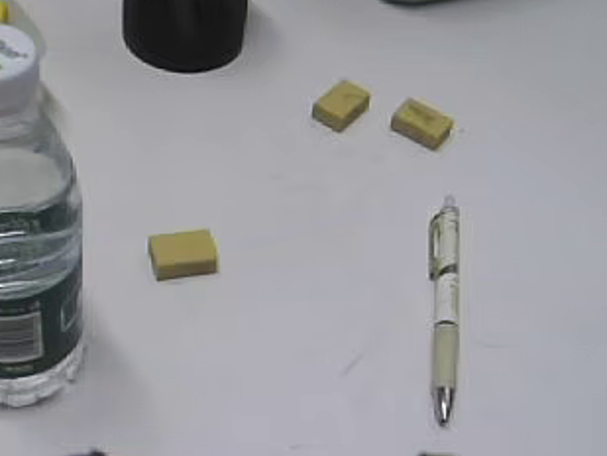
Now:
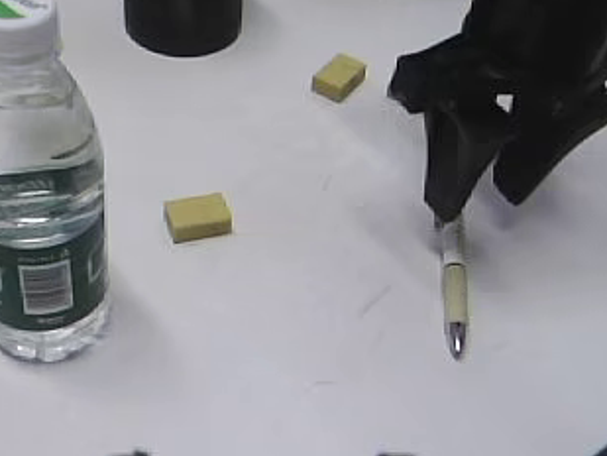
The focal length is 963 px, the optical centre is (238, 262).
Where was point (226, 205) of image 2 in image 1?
[213, 243]
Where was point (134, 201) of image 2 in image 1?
[117, 234]
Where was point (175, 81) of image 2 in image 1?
[170, 98]
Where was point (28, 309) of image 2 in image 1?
out of view
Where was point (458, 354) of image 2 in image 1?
[444, 421]
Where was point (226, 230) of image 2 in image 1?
[212, 270]
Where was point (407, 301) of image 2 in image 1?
[395, 358]
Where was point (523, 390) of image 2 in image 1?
out of view
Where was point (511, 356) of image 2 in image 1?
[499, 425]
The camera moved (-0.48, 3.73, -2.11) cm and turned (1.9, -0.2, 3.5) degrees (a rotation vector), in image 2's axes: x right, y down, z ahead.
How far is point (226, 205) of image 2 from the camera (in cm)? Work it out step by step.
Same point in image 1: (213, 243)
Lens distortion: small
With the camera's turn undone = (213, 243) rotated by (-1.9, 0.2, -3.5) degrees = (216, 276)
Disparity in y = 276 − 205 = 71 px
Pixels from centre = 276 − 262 = 14 px
Depth = (focal length × move down − pixels from centre × move ahead) / disparity = (963 × 3.73 − 14 × (-2.11)) / 71 = (3591.99 − (-29.54)) / 71 = 3621.53 / 71 = 51.0 cm
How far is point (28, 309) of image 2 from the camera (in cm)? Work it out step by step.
Same point in image 1: out of view, so can't triangulate
Depth ≈ 41.1 cm
